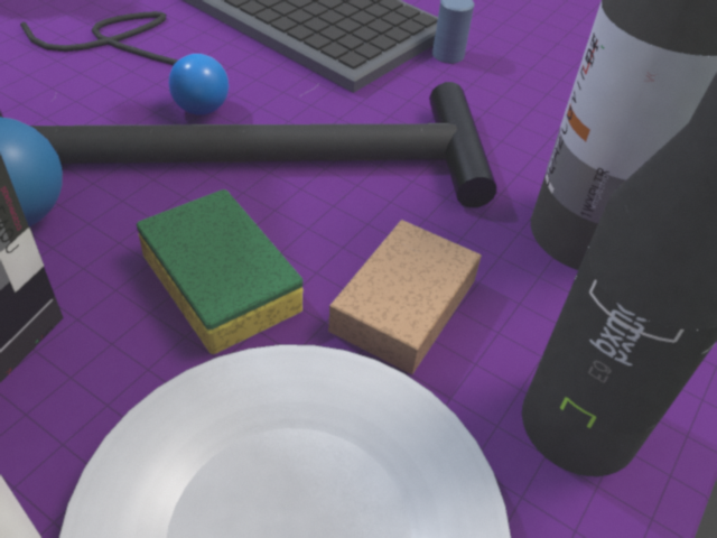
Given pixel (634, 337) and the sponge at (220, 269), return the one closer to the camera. pixel (634, 337)
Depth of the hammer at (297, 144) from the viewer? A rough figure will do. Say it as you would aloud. forty-eight centimetres
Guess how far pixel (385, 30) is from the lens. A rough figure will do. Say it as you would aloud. fifty-nine centimetres
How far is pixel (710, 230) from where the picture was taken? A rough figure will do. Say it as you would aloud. twenty-three centimetres
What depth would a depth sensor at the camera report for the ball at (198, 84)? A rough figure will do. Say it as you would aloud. forty-nine centimetres
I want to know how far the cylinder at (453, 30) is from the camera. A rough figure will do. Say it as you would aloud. fifty-seven centimetres
